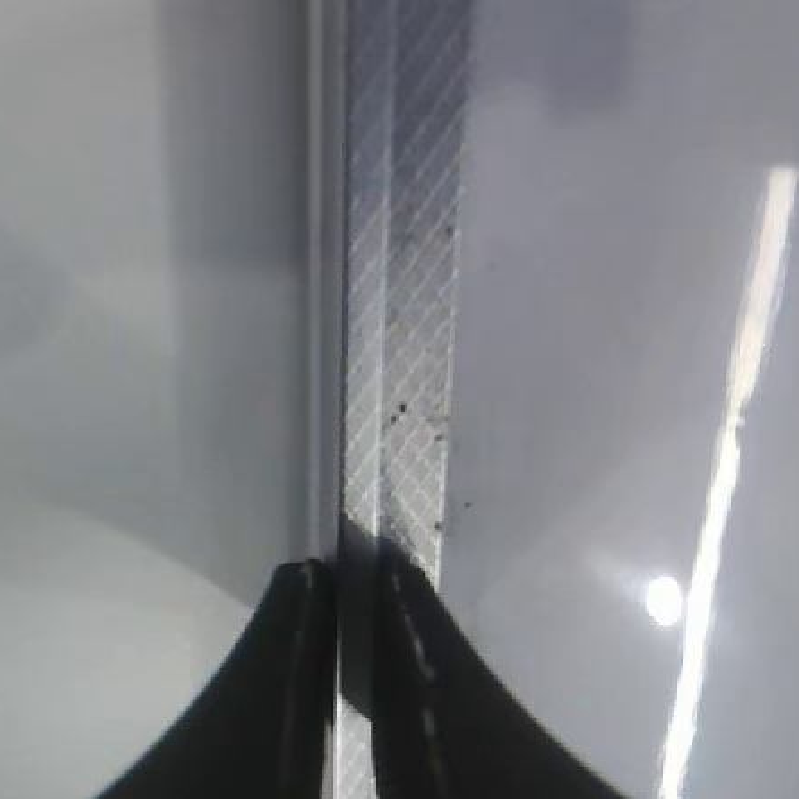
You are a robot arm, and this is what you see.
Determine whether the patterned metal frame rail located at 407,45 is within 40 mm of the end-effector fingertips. No
